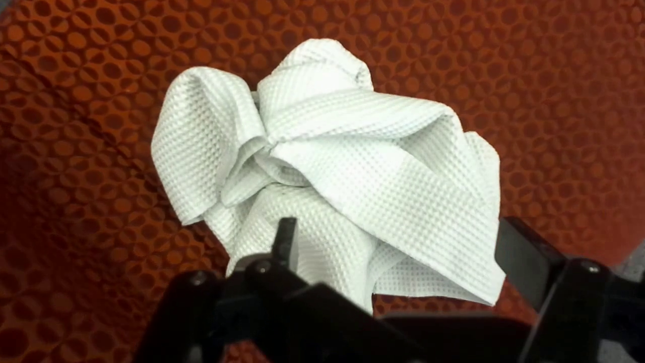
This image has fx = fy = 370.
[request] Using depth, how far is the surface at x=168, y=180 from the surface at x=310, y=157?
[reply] The straight-line distance between the surface at x=168, y=180 and the surface at x=310, y=157 is 12.0 cm.
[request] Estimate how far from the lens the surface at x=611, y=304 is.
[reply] Measured from the camera, the surface at x=611, y=304 is 10.9 cm away.
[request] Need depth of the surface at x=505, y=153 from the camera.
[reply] In this image, the depth of the surface at x=505, y=153 is roughly 31.7 cm.
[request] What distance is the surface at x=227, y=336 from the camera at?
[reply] The surface at x=227, y=336 appears at a camera distance of 11.4 cm.
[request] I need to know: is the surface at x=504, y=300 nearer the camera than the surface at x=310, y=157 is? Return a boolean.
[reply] false
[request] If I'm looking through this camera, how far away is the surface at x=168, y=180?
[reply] The surface at x=168, y=180 is at a depth of 29.4 cm.
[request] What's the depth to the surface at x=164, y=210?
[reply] The surface at x=164, y=210 appears at a camera distance of 32.3 cm.
